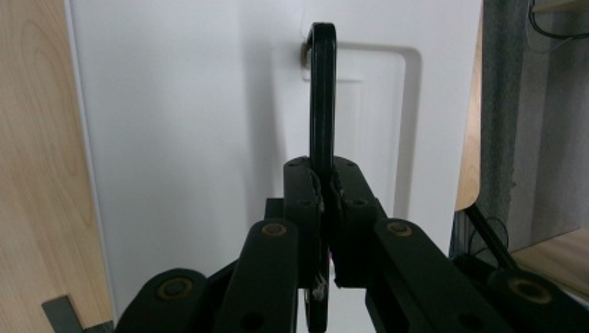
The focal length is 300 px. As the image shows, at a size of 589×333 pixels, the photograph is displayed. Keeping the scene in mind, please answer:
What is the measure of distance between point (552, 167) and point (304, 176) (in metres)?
1.774

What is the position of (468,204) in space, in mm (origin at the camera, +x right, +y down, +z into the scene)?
(250, 55, 429)

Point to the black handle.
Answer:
(321, 97)

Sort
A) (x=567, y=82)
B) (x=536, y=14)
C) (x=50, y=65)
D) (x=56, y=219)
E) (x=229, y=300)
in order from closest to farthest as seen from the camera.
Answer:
(x=229, y=300)
(x=50, y=65)
(x=56, y=219)
(x=536, y=14)
(x=567, y=82)

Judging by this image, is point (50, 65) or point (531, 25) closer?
point (50, 65)

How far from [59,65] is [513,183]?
160.3 centimetres

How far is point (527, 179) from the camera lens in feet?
4.450

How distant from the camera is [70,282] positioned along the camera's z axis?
0.279 metres

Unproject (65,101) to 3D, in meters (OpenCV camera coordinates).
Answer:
(-0.191, -0.054, 0.251)

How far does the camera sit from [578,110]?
4.490 feet

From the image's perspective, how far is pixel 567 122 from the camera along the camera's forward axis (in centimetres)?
136.3

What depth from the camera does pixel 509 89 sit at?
1203 millimetres

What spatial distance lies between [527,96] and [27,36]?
156.3 centimetres

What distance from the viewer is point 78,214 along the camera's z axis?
0.270 meters

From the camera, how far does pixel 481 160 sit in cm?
123.5

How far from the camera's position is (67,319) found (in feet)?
0.934

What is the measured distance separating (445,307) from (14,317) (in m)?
0.370

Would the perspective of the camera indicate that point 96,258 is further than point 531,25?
No
